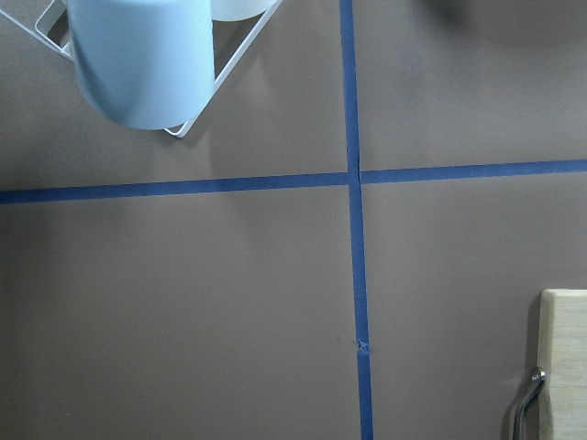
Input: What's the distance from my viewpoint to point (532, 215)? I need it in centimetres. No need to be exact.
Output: 34 centimetres
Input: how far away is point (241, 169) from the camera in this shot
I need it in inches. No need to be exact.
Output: 13 inches
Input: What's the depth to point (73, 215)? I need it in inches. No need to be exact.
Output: 13 inches
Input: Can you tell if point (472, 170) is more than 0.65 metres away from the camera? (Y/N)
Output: N
